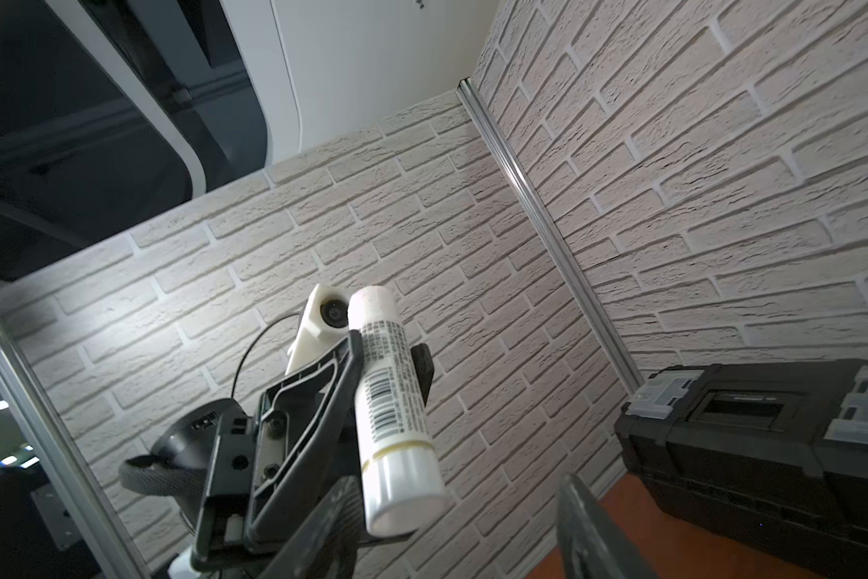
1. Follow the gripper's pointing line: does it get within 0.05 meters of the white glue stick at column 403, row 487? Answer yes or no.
yes
